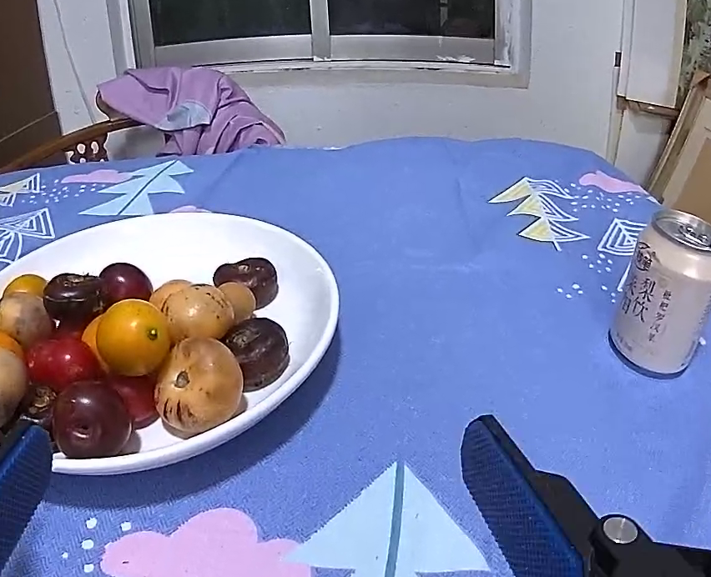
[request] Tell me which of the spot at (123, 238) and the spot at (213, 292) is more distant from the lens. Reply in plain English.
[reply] The spot at (123, 238) is farther.
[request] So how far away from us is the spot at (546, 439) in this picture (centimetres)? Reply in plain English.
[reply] Around 25.6 cm.
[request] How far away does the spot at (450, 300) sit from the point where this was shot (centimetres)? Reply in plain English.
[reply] 36.1 cm, roughly.
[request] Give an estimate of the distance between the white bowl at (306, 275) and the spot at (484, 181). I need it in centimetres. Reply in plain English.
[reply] I'd say 28.8 cm.
